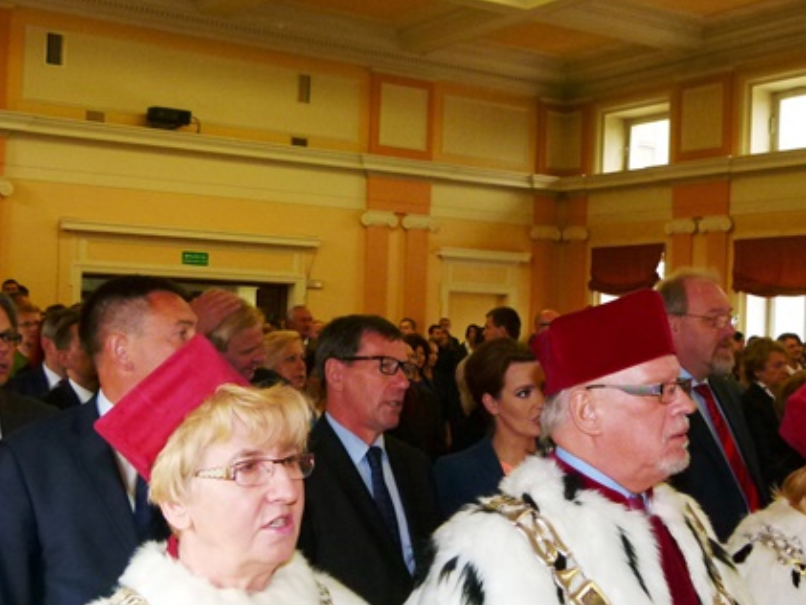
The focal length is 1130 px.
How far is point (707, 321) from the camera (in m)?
2.460
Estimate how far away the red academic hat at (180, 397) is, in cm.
144.0
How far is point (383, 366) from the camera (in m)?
2.289
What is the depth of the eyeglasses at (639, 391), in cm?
162.0
